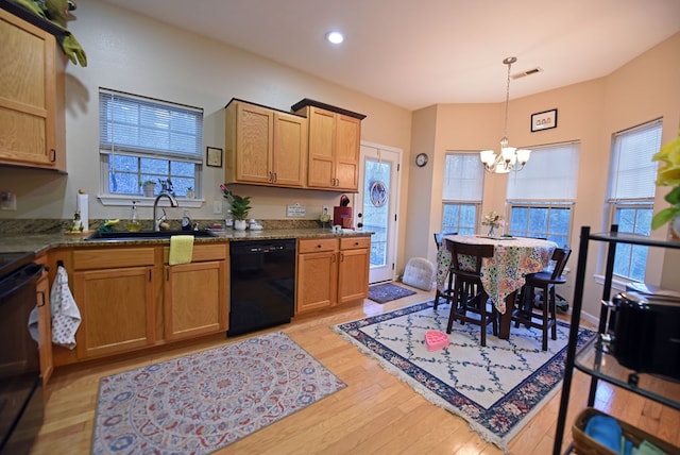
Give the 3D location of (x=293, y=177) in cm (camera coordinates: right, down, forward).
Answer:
(-50, -54, 307)

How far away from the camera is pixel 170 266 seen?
2158mm

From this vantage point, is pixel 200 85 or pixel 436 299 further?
pixel 436 299

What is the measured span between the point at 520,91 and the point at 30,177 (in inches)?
201

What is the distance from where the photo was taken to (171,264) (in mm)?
2145

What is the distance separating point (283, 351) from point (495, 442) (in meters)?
1.52

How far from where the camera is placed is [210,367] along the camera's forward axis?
2.07 meters

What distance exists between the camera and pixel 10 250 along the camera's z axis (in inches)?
59.4

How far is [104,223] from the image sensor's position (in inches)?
93.9

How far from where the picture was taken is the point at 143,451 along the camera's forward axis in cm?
138

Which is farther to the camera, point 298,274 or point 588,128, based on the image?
point 588,128

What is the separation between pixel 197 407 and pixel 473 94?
4.41 m

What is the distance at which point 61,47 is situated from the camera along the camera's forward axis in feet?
6.84

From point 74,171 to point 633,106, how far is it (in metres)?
5.14

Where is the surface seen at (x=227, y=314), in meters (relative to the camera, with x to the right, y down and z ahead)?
(-0.96, 0.74, 2.45)

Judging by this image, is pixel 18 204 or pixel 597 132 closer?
pixel 18 204

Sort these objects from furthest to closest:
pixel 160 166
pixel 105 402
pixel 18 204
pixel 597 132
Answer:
pixel 597 132
pixel 160 166
pixel 18 204
pixel 105 402

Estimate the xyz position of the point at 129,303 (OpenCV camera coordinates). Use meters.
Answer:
(-1.50, 0.54, 2.04)

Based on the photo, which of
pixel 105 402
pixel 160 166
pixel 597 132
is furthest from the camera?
pixel 597 132

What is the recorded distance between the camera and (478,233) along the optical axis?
4223 millimetres

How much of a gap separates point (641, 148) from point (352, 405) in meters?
3.63

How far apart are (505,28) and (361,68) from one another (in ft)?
4.70

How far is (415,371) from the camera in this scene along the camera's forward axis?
2109 millimetres
